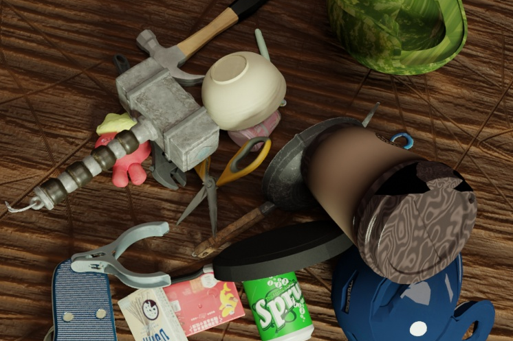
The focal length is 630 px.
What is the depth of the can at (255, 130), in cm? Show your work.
Edge pixels: (230, 138), (281, 116)
Real size across the view ≈ 9.7 cm
Size in pixels = √((281 - 230)² + (138 - 116)²) = 56 px
Depth = focal length · real size / size in pixels = 630 · 9.7 / 56 = 109.1 cm
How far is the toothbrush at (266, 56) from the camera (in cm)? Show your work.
Edge pixels: (255, 28), (282, 106)
Real size across the view ≈ 15.2 cm
Size in pixels = √((282 - 255)² + (106 - 28)²) = 83 px
Depth = focal length · real size / size in pixels = 630 · 15.2 / 83 = 115.4 cm
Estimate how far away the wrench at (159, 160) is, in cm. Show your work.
Edge pixels: (112, 59), (178, 189)
Real size across the view ≈ 24.6 cm
Size in pixels = √((178 - 112)² + (189 - 59)²) = 146 px
Depth = focal length · real size / size in pixels = 630 · 24.6 / 146 = 106.2 cm
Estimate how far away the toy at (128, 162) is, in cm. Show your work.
Edge pixels: (106, 115), (141, 184)
Real size across the view ≈ 13.0 cm
Size in pixels = √((141 - 106)² + (184 - 115)²) = 77 px
Depth = focal length · real size / size in pixels = 630 · 13.0 / 77 = 106.4 cm
